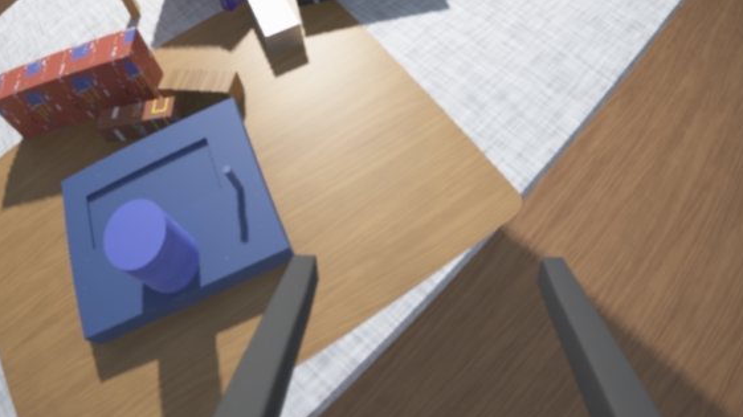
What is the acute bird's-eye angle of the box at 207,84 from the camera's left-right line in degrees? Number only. 9
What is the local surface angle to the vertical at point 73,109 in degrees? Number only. 0
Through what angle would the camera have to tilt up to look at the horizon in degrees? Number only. 66
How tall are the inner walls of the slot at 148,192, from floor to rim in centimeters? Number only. 0.4
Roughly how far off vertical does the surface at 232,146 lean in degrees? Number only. 90
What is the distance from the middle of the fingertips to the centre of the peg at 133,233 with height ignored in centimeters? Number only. 19.0
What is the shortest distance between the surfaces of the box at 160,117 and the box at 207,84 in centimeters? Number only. 0.5
